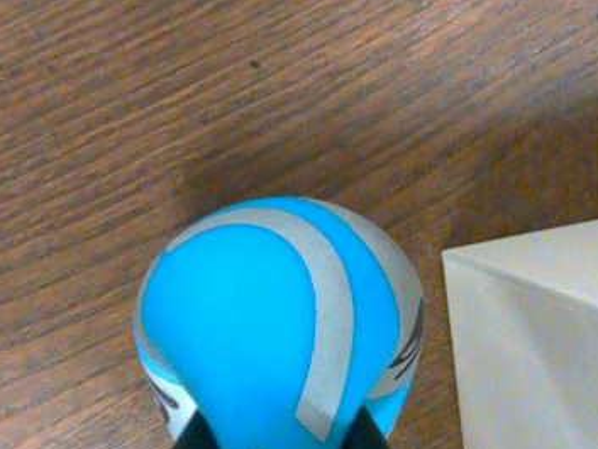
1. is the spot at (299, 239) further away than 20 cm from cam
no
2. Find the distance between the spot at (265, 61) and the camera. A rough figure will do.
Roughly 13 cm from the viewpoint.
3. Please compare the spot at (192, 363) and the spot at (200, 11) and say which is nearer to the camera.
The spot at (192, 363), it seems.
